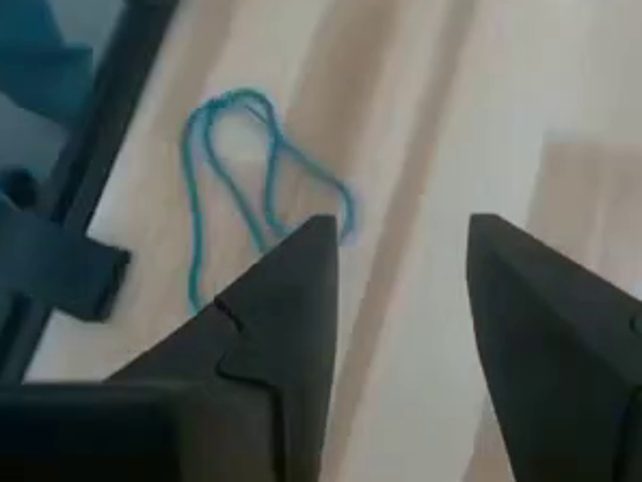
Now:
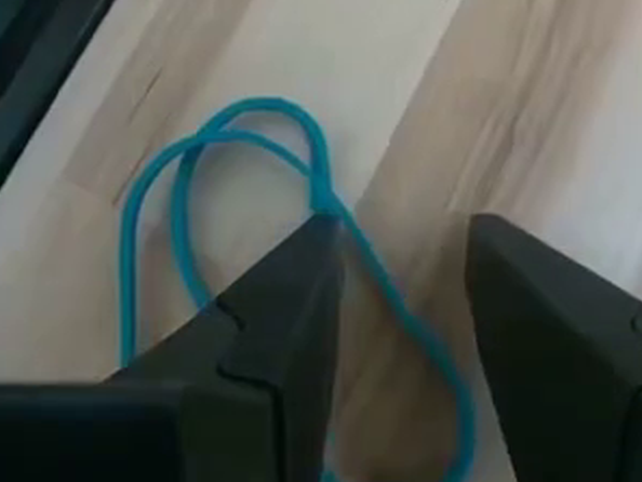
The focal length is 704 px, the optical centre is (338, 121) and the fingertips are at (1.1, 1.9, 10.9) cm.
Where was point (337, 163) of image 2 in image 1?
[276, 114]
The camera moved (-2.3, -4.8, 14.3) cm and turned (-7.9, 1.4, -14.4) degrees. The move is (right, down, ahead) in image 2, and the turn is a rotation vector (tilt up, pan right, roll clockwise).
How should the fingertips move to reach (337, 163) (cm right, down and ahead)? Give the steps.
Same point in image 1: (276, 114)
Lens distortion: small
With the camera's turn undone = (276, 114) rotated by (7.9, -1.4, 14.4) degrees = (274, -1)
Shift in y = -1 - 163 = -164 px
Pixels from centre = -1 - 121 = -122 px
Depth = (focal length * move down - pixels from centre * move ahead) / shift = (704 * (-4.8) - (-122) * 14.3) / (-164) = (-3379.2 - (-1744.6)) / (-164) = -1634.6 / (-164) = 10.0 cm
Right of the camera = (x - centre x) * depth / focal length = (337 - 338) * 10.0 / 704 = 0.0 cm
Down from the camera = (y - centre y) * depth / focal length = (163 - 121) * 10.0 / 704 = 0.6 cm
Offset = (right, down, depth) - fingertips = (0.0, 0.6, 10.0) - (1.1, 1.9, 10.9) = (-1.1, -1.3, -0.9) cm
Would closing now pinch that exact spot? maybe
